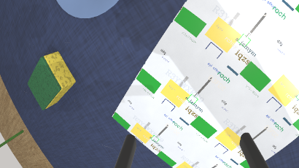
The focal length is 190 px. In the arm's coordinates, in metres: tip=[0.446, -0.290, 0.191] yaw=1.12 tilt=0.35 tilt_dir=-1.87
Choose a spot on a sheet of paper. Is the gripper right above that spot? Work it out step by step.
Sheet of paper: at (237, 71)
Spot straight below the gripper: (214, 84)
Gap right in the image: about 0.025 m
Gap up in the image: about 0.018 m
Image right, in the arm's axes = (cos(yaw), sin(yaw)) = (cos(1.12), sin(1.12)) = (0.436, 0.900)
Image up, in the arm's axes = (-sin(yaw), cos(yaw)) = (-0.900, 0.436)
Move = gap right * image right + gap up * image up = 0.025 * (0.436, 0.900) + 0.018 * (-0.900, 0.436) = (-0.005, 0.030) m
Goal = tip + move = (0.446, -0.290) + (-0.005, 0.030) = (0.441, -0.260) m
Distance to move = sqrt((-0.005)^2 + 0.030^2) = 0.030 m
Lined up (within 0.02 m)? 0.030 >= 0.02, so no
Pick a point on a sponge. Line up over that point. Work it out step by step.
Sponge: at (50, 80)
Spot straight below the gripper: (214, 84)
Gap right in the image: about -0.247 m
Gap up in the image: about -0.012 m (as if seen from straight overhead; perspective puts the point's pixel above the landing spot)
Image right, in the arm's axes = (cos(yaw), sin(yaw)) = (cos(1.12), sin(1.12)) = (0.436, 0.900)
Image up, in the arm's axes = (-sin(yaw), cos(yaw)) = (-0.900, 0.436)
Move = gap right * image right + gap up * image up = -0.247 * (0.436, 0.900) + (-0.012) * (-0.900, 0.436) = (-0.097, -0.228) m
Goal = tip + move = (0.446, -0.290) + (-0.097, -0.228) = (0.349, -0.518) m
Distance to move = sqrt((-0.097)^2 + (-0.228)^2) = 0.248 m
Lined up before the move (within 0.02 m)? 0.248 >= 0.02, so no
